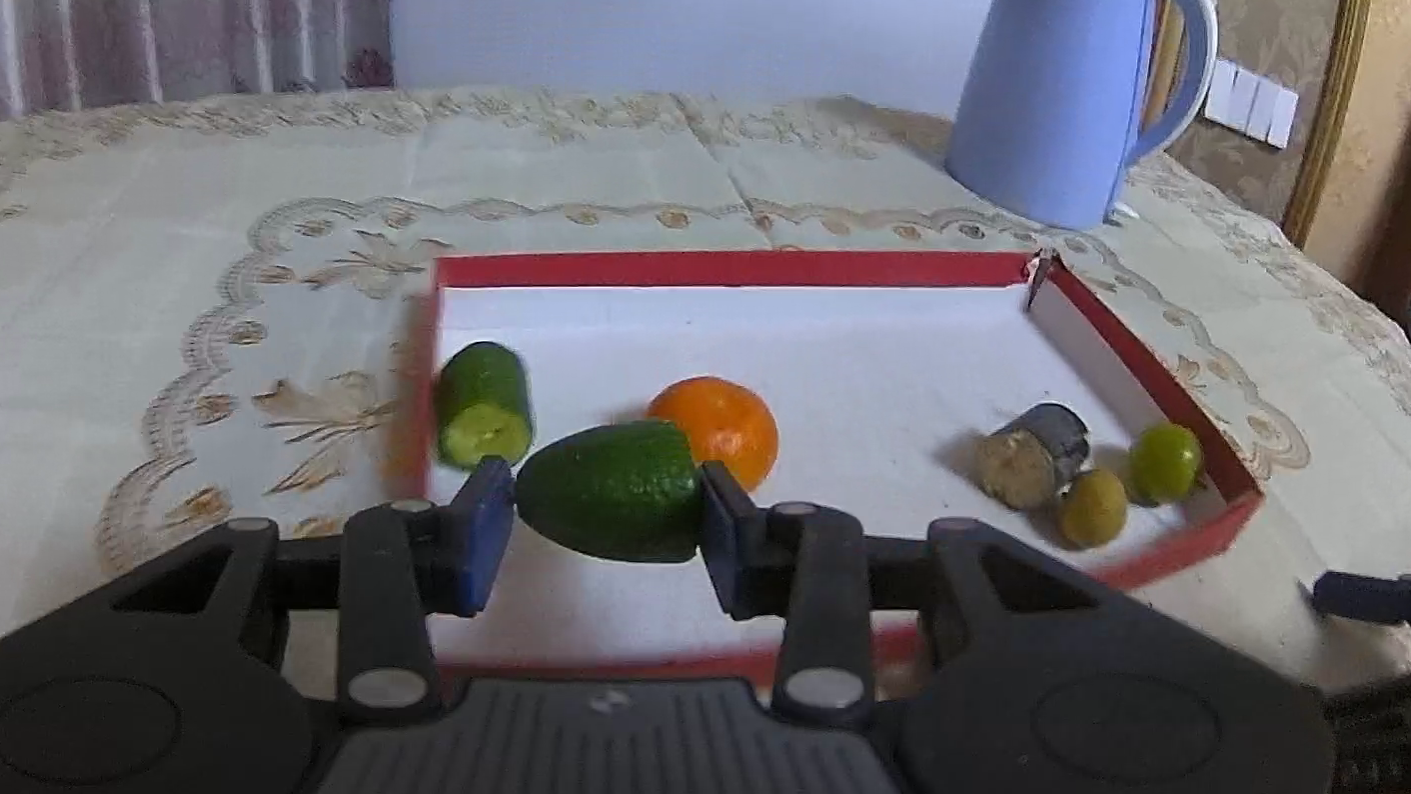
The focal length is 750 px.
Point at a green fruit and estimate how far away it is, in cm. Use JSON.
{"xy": [609, 492], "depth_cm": 13.8}
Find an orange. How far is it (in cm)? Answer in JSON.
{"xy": [725, 420], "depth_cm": 22.9}
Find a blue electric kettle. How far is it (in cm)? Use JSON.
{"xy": [1047, 140], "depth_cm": 47.9}
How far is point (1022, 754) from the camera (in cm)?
4.6
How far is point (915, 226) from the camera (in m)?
0.459
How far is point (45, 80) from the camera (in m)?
0.684
